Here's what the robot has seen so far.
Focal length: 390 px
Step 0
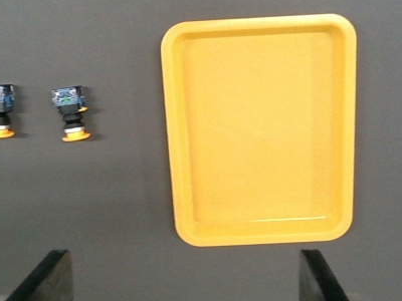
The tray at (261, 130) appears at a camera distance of 58.1 centimeters.
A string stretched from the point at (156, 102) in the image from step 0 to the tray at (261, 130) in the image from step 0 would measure 16.3 centimeters.
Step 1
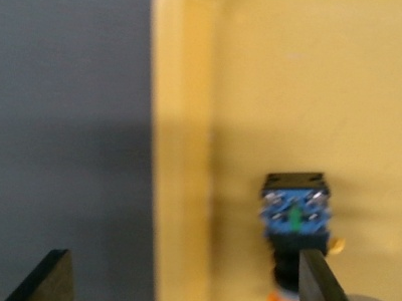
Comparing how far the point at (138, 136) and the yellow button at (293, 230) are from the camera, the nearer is the yellow button at (293, 230).
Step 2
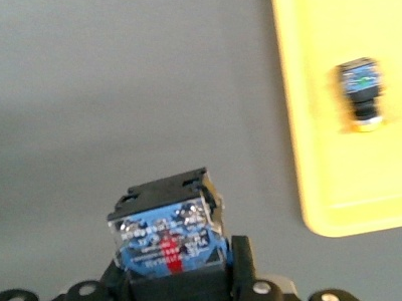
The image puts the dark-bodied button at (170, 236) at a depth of 13.0 centimeters.
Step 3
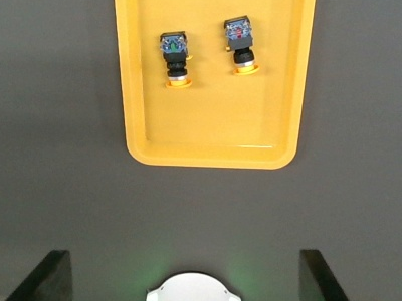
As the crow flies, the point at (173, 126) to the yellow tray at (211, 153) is 7.7 centimeters.
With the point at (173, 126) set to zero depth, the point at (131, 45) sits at -8.4 centimeters.
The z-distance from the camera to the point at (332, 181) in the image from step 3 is 66.0 centimeters.
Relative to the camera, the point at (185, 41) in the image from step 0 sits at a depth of 54.4 centimeters.
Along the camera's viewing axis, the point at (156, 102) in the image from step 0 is 57.7 centimeters out.
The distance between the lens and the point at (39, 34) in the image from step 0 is 55.6 centimeters.
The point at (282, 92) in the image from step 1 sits 21.8 centimeters from the camera.
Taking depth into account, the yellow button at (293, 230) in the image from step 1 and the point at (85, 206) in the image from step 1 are 14.5 centimeters apart.
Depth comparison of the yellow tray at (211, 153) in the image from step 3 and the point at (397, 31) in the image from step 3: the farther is the yellow tray at (211, 153) in the image from step 3.
